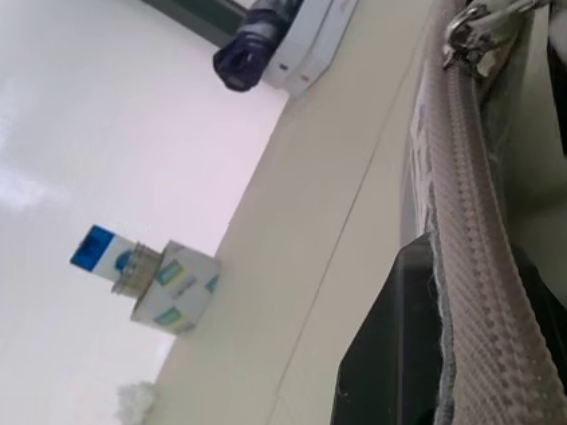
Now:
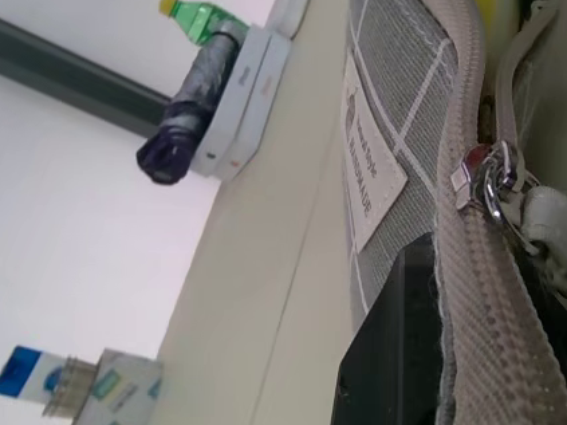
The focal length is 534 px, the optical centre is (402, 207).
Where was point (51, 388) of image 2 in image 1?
[121, 268]
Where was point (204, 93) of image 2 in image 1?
[283, 2]
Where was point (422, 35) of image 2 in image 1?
moved
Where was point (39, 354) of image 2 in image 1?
[112, 236]
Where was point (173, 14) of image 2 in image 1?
out of view
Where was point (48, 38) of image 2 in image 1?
out of view
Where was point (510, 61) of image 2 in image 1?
moved
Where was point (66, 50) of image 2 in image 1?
out of view
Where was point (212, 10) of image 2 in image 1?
out of view
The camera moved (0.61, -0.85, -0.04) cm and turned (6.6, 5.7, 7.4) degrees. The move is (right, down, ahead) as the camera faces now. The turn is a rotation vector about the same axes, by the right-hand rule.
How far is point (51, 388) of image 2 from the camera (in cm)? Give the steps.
Match in image 1: (121, 268)
Lens distortion: small
Corrected for the turn = (121, 268) rotated by (-6.6, -5.7, -7.4) degrees = (57, 380)
Disparity in y = 380 - 388 = -8 px, too small to triangulate
Estimated depth ≈ 48.6 cm
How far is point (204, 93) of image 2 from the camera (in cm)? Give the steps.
Match in image 1: (283, 2)
Lens distortion: small
Corrected for the turn = (283, 2) rotated by (-6.6, -5.7, -7.4) degrees = (209, 85)
Disparity in y = 85 - 93 = -8 px, too small to triangulate
Estimated depth ≈ 58.3 cm
